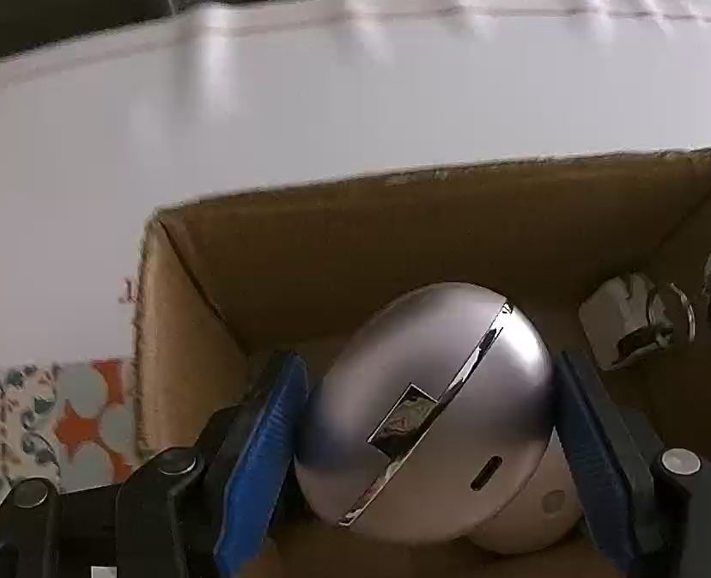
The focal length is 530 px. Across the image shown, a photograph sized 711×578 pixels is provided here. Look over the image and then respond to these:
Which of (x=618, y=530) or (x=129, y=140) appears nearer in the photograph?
(x=618, y=530)

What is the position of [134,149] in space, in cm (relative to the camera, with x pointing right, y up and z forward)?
(-16.6, 9.7, 35.7)

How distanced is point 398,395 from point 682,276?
0.204 meters

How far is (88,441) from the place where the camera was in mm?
283

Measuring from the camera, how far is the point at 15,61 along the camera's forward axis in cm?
40.0

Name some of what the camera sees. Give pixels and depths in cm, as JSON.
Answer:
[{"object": "open cardboard box", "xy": [398, 237], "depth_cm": 19.7}]

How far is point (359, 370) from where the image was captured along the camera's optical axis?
10.3cm

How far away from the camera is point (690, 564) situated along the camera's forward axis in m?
0.052

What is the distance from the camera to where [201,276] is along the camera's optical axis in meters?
0.204

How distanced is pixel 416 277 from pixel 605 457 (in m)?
0.159

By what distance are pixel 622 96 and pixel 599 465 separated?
1.275 feet

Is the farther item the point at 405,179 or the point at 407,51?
the point at 407,51

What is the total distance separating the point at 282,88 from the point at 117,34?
185mm

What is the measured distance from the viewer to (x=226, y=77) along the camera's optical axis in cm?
38.0

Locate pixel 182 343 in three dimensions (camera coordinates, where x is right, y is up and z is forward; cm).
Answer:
(-6.1, -2.0, 17.7)

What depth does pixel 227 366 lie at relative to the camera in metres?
0.242

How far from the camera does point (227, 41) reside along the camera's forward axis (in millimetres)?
394

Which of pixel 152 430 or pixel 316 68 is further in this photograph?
pixel 316 68
